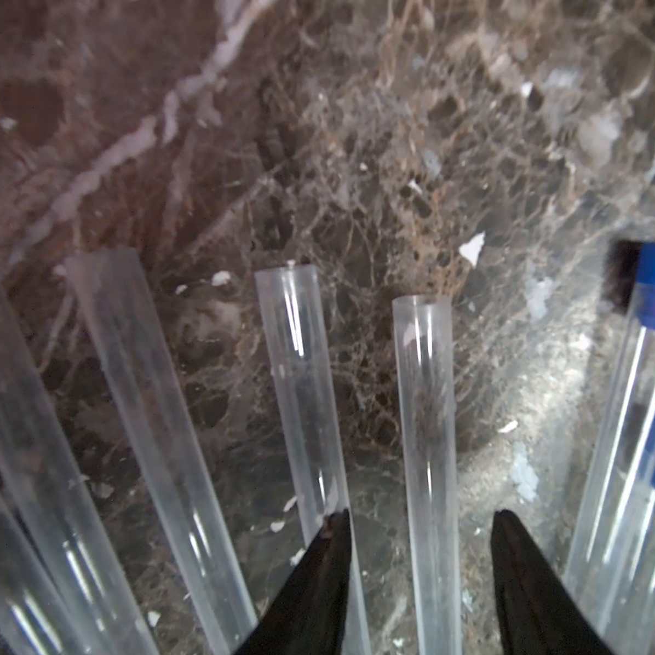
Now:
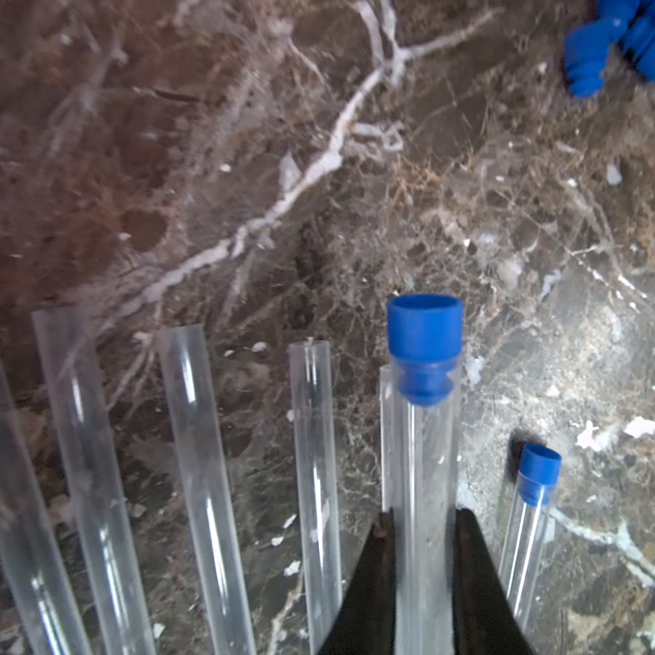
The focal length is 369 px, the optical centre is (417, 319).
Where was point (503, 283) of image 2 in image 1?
[587, 156]
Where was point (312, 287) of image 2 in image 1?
[286, 183]
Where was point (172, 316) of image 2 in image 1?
[96, 241]
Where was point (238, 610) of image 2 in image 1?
[238, 602]
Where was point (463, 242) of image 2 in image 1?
[520, 89]
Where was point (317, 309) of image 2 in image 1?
[297, 217]
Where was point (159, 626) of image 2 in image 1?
[154, 614]
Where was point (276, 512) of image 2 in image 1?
[272, 493]
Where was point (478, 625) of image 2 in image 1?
on the gripper
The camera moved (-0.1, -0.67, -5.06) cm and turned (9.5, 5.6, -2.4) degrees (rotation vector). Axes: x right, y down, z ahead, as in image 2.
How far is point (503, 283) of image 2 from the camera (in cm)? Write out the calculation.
In image 1: (587, 156)
Lens distortion: small, but non-square pixels can throw off triangulation
Depth by eye ≈ 15.4 cm
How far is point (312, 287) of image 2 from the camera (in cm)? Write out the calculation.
In image 1: (286, 183)
Lens distortion: small, but non-square pixels can throw off triangulation
Depth by eye ≈ 14.9 cm
